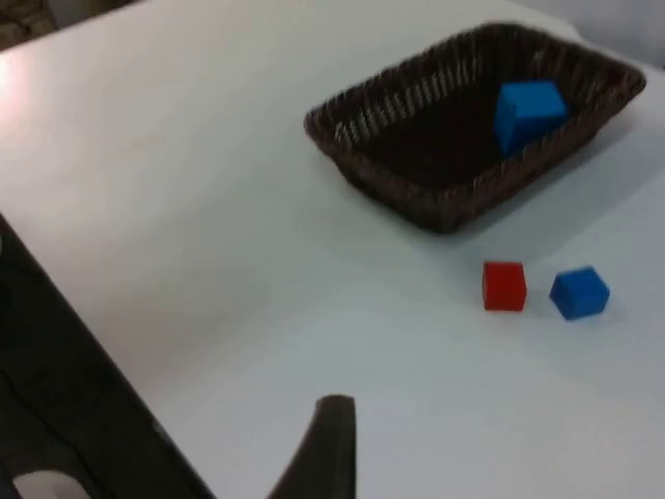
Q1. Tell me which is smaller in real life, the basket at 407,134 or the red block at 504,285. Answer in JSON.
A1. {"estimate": "red block"}

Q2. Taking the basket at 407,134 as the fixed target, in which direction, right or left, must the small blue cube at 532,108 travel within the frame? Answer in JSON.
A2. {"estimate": "left"}

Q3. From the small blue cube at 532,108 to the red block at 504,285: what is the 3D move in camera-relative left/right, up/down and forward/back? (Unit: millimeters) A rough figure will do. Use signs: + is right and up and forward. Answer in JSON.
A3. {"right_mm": -50, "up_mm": -157, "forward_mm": -93}

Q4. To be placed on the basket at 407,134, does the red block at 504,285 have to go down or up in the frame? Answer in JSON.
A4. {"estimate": "up"}

